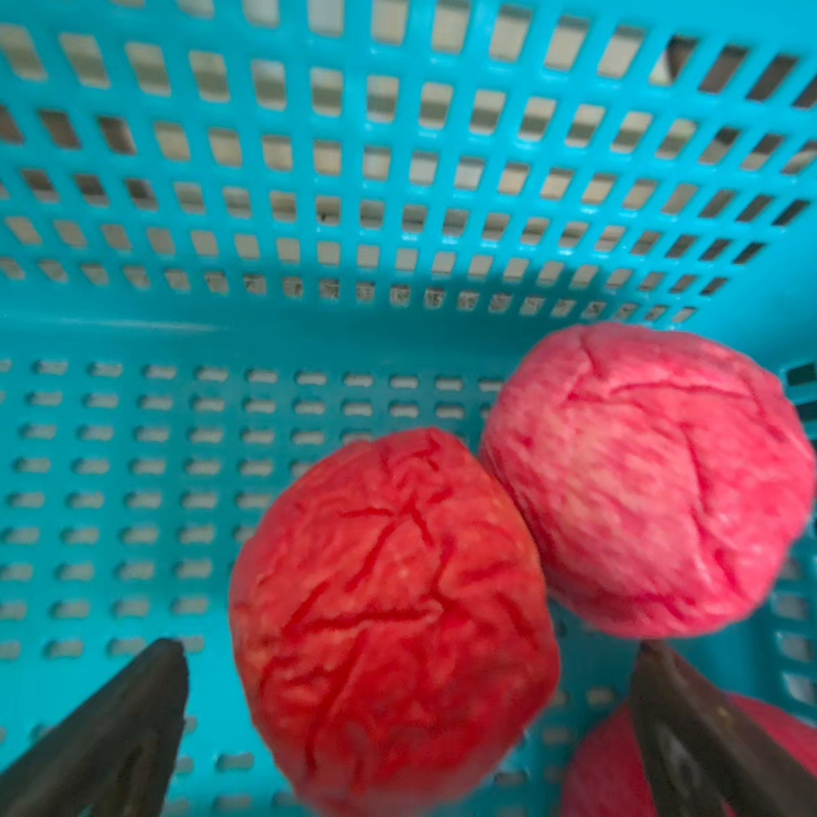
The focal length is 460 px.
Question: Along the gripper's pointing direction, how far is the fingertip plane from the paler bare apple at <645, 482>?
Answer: 1.1 cm.

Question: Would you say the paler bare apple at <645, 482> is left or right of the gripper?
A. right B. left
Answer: A

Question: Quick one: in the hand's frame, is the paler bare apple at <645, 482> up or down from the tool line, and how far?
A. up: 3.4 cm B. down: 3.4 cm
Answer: A

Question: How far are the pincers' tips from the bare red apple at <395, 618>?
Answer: 2.3 cm.

